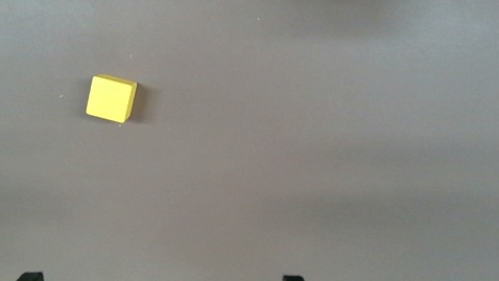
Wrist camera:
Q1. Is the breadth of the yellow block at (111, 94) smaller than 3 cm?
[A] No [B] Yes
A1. A

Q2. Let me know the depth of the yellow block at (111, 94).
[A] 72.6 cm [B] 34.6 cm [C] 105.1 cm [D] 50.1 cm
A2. D

